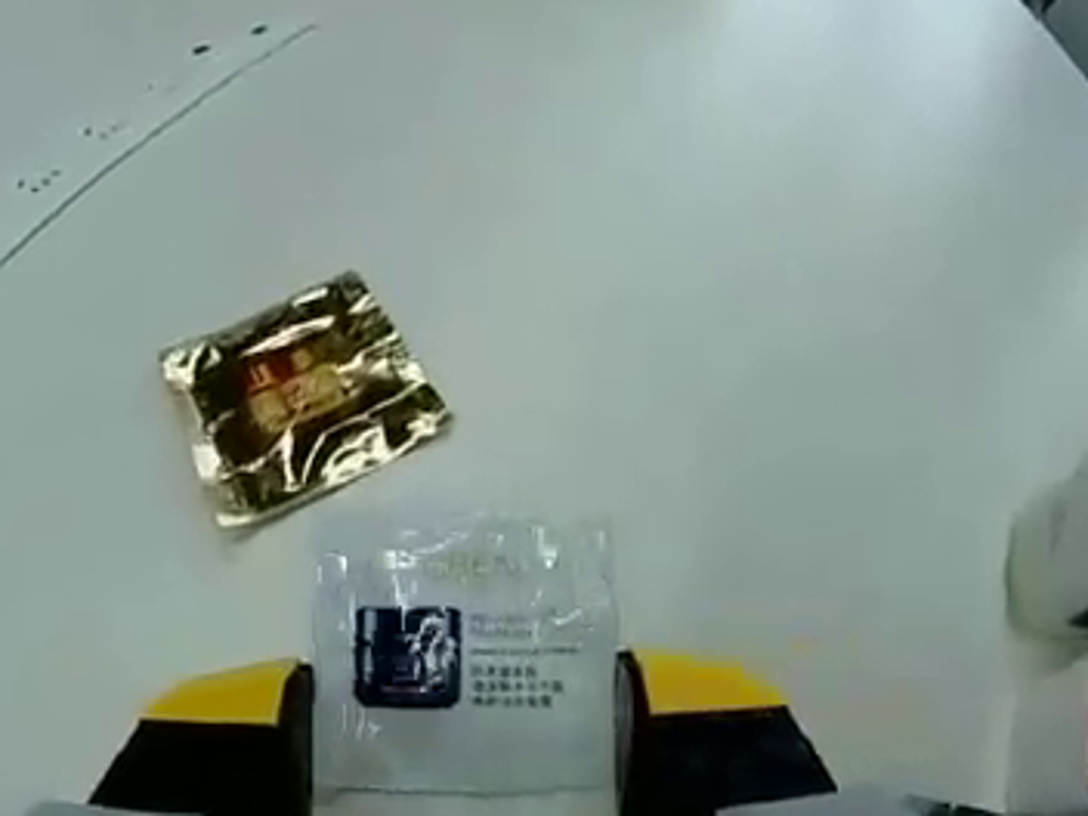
Comparing how far the round white table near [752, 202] and the gold foil sachet are from the camera, the nearer is the gold foil sachet.
Relative to the camera, the dark blue label sits at a depth of thirteen centimetres.
The round white table and the dark blue label near [409, 659] sit about nineteen centimetres from each other.
To grasp the gold foil sachet, the gripper must open about six centimetres.
